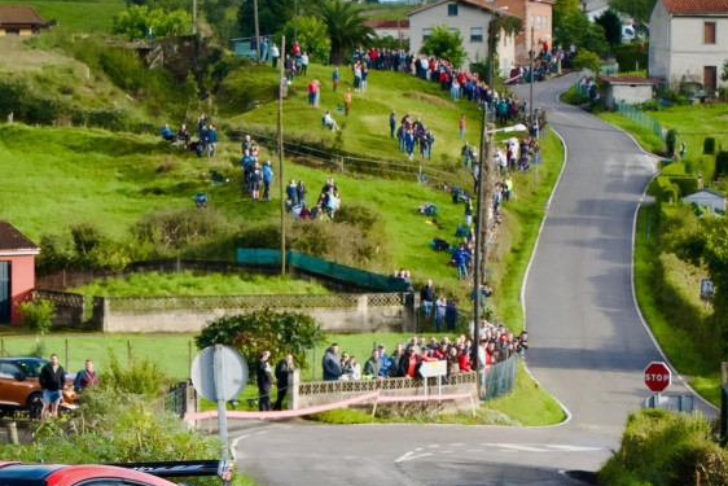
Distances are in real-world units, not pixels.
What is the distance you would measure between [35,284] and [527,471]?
34.6m

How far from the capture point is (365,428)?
116 ft

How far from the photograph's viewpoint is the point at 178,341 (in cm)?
5047

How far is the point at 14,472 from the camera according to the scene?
334 inches

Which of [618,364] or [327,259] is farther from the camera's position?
[327,259]

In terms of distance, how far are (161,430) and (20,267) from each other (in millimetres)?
41824

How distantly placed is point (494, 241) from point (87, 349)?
21164 millimetres

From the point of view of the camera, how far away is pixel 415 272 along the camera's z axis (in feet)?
197

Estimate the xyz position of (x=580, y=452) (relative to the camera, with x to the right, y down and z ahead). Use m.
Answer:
(4.47, 4.33, 33.15)

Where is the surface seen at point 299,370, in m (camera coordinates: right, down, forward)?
(-1.55, 3.07, 38.68)

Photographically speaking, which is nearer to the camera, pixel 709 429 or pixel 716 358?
pixel 709 429

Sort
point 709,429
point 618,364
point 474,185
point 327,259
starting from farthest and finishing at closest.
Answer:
point 474,185 → point 327,259 → point 618,364 → point 709,429

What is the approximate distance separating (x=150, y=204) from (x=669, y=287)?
22.6 m

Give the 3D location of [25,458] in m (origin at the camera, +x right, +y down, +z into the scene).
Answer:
(-2.94, 1.86, 13.67)

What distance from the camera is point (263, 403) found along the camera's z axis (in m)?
37.1

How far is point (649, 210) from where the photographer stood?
75.3 m

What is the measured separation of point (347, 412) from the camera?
123 ft

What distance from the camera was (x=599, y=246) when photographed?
69.2 metres

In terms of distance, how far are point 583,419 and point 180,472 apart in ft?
112

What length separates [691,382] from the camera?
50034mm

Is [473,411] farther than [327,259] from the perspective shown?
No

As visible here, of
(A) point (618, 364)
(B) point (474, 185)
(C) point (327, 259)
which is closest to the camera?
(A) point (618, 364)

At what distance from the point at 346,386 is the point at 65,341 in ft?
43.6
